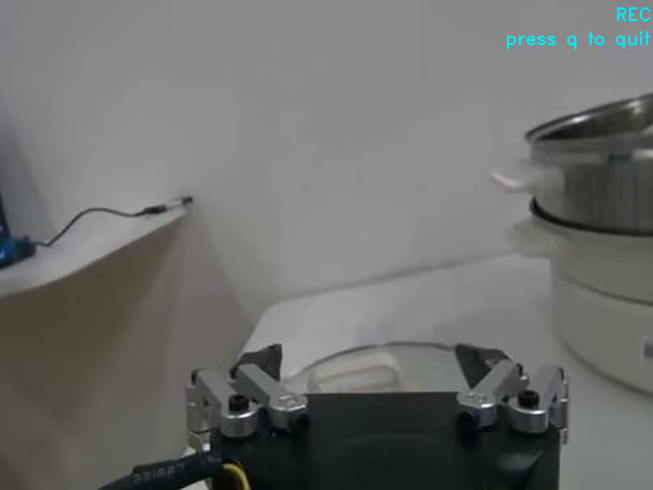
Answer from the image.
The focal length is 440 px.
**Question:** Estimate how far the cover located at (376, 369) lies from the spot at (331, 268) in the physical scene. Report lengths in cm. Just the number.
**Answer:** 39.5

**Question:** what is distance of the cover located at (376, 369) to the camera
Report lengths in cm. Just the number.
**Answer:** 40.3

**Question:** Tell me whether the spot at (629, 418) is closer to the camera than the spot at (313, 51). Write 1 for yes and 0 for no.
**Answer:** 1

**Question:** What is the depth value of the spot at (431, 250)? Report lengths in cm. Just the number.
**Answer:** 76.0

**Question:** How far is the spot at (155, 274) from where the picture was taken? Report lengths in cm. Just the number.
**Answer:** 83.0

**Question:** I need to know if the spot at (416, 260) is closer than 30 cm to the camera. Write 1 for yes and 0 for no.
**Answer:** 0

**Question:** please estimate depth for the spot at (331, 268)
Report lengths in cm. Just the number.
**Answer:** 79.0

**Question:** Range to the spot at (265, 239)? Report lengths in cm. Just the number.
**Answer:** 78.8

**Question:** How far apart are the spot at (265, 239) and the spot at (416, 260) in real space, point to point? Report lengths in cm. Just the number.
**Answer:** 27.1

